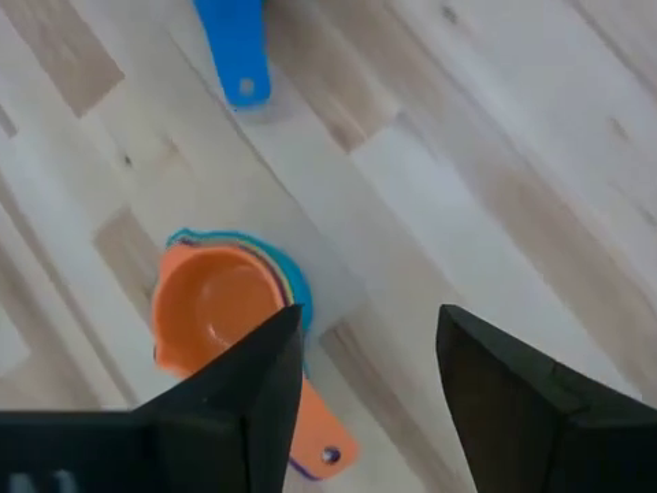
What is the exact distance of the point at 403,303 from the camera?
0.894 feet

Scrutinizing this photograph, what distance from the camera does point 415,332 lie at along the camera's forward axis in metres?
0.270

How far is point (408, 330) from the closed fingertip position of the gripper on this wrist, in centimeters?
16.9

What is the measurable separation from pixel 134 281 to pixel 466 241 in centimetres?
22.2

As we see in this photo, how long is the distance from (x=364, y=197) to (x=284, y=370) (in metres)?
0.209

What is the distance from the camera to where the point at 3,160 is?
0.334 meters

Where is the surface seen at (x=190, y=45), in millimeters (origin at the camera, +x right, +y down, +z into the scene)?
(-95, -139, 308)

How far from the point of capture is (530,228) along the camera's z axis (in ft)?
0.856

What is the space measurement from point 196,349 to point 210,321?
24 mm

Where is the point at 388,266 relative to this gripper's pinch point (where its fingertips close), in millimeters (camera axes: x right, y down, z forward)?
(26, -7, 167)

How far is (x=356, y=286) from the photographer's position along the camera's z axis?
0.913 ft

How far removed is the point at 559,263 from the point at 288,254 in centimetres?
16.3

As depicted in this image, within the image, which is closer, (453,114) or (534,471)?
(534,471)

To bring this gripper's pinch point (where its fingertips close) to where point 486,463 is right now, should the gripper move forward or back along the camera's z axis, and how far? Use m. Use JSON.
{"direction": "back", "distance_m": 0.028}

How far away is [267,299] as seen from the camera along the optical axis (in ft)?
0.898

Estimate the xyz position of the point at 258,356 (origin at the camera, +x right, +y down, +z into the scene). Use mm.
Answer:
(-12, 19, 77)

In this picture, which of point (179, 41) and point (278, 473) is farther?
point (179, 41)

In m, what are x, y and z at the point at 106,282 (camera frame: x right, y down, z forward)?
(-0.156, 0.026, 0.312)

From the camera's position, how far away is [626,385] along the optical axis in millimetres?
246

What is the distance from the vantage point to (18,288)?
0.326 meters

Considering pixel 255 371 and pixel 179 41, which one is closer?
pixel 255 371

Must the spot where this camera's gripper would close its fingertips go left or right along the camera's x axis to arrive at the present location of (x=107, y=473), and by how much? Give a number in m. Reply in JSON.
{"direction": "left", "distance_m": 0.028}

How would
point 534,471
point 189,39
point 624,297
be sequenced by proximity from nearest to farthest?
point 534,471
point 624,297
point 189,39

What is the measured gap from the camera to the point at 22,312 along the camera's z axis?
1.064 feet

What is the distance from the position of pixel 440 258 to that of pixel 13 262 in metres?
0.307

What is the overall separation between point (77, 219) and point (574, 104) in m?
0.337

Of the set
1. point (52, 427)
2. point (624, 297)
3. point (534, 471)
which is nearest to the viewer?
point (52, 427)
